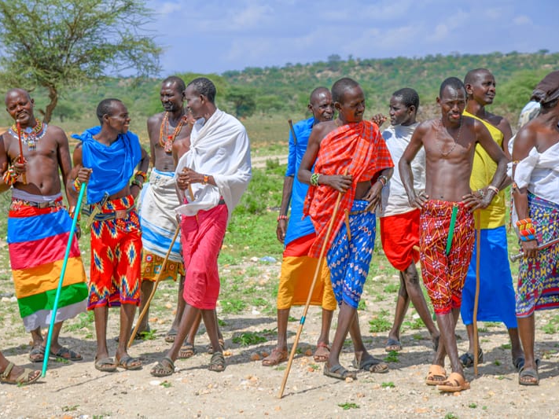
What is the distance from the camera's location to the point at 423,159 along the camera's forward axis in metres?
6.43

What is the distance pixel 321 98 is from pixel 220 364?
240 cm

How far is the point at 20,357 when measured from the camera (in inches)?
254

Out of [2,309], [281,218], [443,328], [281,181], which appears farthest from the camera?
[281,181]

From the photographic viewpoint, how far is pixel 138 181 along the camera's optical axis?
643cm

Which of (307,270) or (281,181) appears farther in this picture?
(281,181)

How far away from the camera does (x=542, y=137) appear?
5.39 meters

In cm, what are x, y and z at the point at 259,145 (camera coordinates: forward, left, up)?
(3541, 94, 303)

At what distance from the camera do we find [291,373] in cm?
580

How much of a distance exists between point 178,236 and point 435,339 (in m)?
2.53

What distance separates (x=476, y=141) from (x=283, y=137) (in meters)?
36.5

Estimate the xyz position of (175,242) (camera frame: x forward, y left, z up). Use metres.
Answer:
(6.84, 0.95, -0.30)

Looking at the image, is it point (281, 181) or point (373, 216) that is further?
point (281, 181)

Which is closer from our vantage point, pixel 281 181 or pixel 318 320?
pixel 318 320

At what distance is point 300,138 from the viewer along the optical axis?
650 centimetres

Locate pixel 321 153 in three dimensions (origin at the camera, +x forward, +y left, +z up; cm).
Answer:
(574, -33, 43)

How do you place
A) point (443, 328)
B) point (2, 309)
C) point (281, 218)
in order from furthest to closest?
point (2, 309)
point (281, 218)
point (443, 328)

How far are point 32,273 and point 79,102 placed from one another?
198ft

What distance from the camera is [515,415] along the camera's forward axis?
4.77 metres

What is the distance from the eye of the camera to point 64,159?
6349 mm

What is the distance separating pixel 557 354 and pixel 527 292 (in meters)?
1.07

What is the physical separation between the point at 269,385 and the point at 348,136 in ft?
6.44

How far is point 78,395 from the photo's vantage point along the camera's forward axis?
17.5 ft
